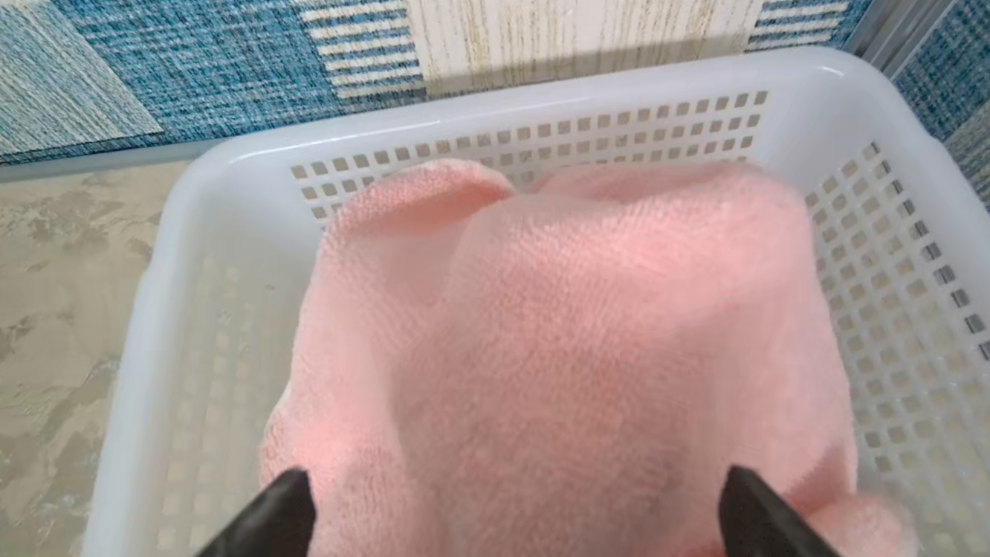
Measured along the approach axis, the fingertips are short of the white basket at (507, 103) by 19 cm.
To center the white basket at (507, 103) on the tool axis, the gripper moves 0 cm to the left and 2 cm up.
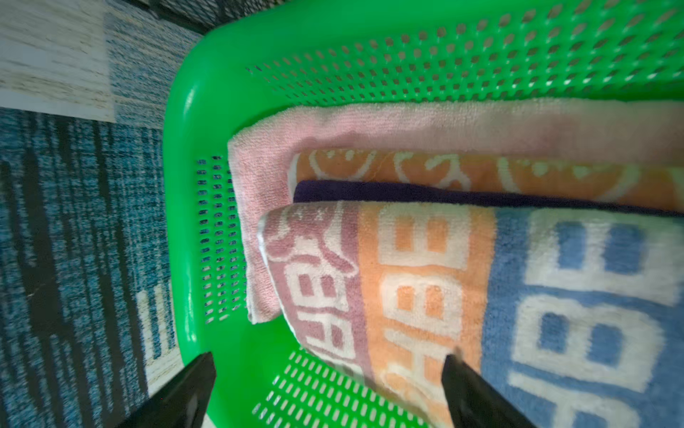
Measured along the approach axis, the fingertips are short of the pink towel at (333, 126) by 12 cm.
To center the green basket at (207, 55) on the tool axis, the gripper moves 7 cm to the left and 10 cm up.
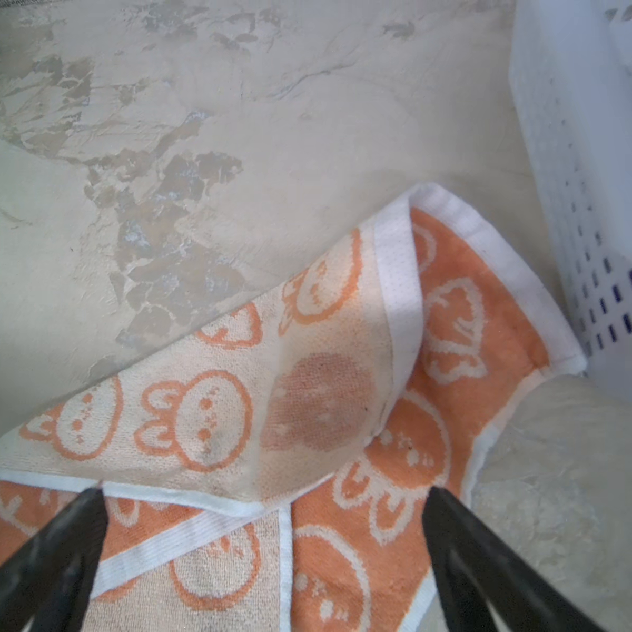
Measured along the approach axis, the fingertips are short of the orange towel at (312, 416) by 9 cm.
